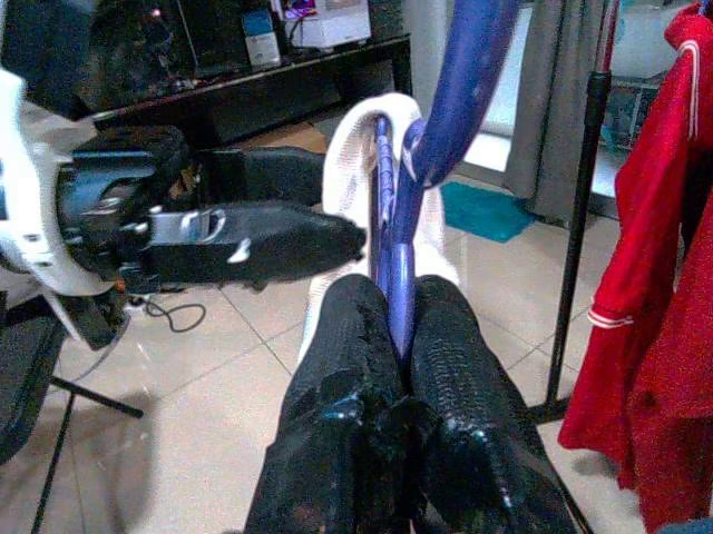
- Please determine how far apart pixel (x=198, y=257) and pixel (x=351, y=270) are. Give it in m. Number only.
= 0.047
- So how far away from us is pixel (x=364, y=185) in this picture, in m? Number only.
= 0.155
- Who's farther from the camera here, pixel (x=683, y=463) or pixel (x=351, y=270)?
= pixel (x=683, y=463)
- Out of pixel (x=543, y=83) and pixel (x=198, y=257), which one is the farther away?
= pixel (x=543, y=83)
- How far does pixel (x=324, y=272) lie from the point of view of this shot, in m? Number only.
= 0.143
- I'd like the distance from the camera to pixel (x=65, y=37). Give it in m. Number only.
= 0.134
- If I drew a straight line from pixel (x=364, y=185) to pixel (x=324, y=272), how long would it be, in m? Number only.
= 0.035
